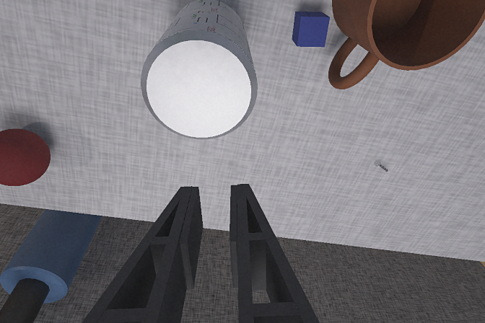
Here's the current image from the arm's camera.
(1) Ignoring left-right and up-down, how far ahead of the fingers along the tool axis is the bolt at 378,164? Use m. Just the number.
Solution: 0.216
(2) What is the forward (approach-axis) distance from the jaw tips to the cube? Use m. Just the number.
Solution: 0.170
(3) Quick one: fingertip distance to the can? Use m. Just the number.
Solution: 0.081
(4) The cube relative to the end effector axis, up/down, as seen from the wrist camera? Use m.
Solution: up 0.055
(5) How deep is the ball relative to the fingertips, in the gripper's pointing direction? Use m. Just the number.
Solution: 0.157
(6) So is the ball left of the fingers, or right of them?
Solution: left
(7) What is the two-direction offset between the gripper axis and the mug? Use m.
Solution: right 0.157; up 0.071
